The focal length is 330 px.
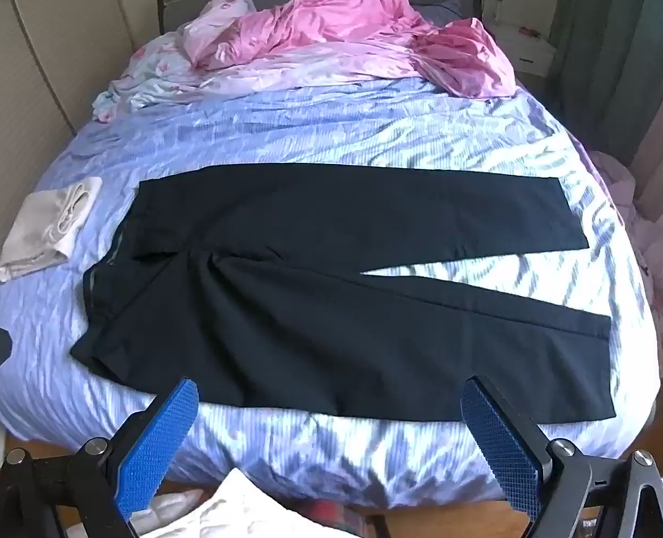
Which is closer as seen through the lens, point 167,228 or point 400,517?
point 167,228

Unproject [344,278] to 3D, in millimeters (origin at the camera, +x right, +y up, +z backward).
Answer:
(19, -15, -496)

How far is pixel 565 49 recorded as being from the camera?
1287mm

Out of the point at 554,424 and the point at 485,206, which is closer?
the point at 554,424

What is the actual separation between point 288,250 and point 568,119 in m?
2.028

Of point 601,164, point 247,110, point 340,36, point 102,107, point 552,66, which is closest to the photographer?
point 247,110

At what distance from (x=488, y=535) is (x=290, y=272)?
903 mm

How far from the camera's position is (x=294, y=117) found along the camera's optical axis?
710 millimetres

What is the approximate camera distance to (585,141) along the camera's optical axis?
1388mm

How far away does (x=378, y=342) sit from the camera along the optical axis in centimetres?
45.3

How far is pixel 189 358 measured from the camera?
1.471 ft

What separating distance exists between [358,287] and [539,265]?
0.326 meters

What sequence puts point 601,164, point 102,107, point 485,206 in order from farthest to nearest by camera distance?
point 601,164
point 102,107
point 485,206

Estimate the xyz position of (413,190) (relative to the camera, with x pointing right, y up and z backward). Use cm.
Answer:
(15.3, 14.8, -59.7)

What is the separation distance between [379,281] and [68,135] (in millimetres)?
1985

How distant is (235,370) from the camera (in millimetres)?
438

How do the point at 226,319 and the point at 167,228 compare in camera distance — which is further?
the point at 167,228

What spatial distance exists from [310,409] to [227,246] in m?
0.288

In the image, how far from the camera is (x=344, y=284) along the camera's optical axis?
49.0cm

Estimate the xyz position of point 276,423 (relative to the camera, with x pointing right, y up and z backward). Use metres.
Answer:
(-0.076, -0.214, -0.418)

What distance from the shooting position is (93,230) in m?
0.612

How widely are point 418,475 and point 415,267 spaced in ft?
1.058

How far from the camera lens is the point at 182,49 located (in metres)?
0.956
